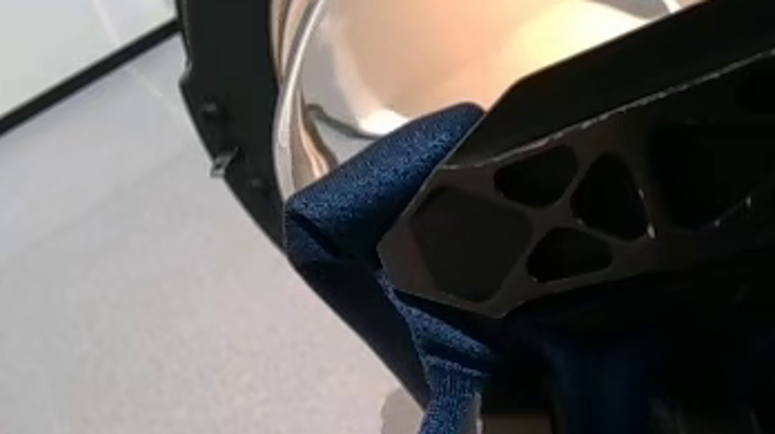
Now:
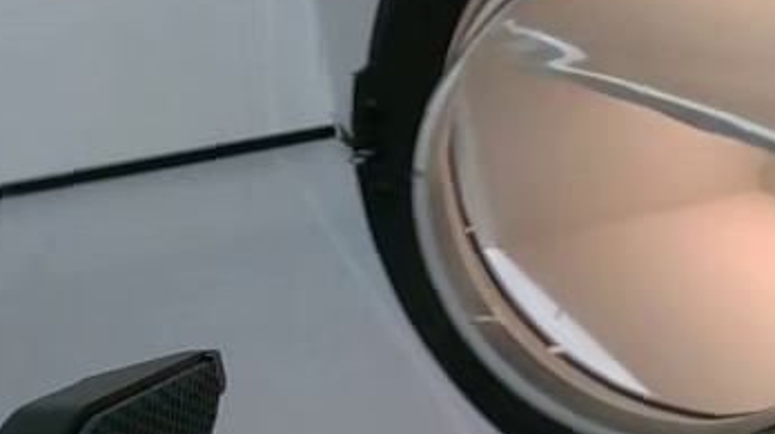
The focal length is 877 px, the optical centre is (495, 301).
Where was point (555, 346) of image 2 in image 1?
hidden
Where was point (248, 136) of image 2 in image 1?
[92, 59]
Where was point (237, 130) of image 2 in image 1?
[78, 56]
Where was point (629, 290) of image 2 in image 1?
hidden
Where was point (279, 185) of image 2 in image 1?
[146, 104]
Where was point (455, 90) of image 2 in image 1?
[295, 111]
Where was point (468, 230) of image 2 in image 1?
hidden
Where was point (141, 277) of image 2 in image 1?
[46, 256]
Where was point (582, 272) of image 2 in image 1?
hidden
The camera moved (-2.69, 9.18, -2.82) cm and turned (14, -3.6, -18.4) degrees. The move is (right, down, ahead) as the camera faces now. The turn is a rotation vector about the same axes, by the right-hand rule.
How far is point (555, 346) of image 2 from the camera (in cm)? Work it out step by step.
In image 1: hidden, so can't triangulate
Depth by eye ≈ 49.0 cm
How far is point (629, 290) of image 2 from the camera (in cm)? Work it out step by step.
In image 1: hidden, so can't triangulate
Depth by eye ≈ 45.5 cm
